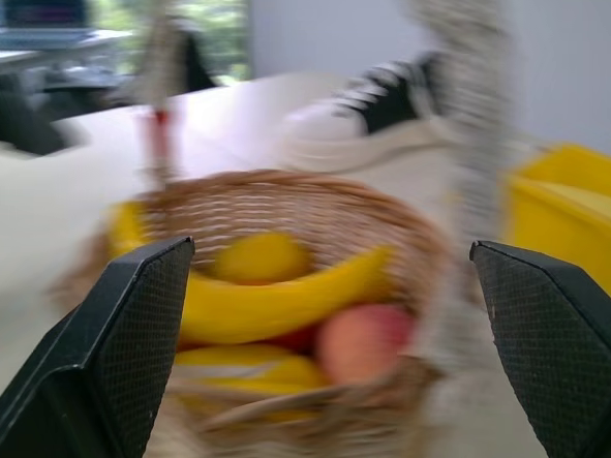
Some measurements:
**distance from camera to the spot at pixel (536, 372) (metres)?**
0.076 metres.

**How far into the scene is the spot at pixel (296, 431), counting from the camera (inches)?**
4.9 inches.

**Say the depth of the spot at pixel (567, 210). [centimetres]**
30.2 centimetres.

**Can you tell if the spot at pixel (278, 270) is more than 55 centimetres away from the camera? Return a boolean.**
False

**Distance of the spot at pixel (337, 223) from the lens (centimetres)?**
28.3 centimetres.

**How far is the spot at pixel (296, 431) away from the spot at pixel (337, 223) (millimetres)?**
174 millimetres.

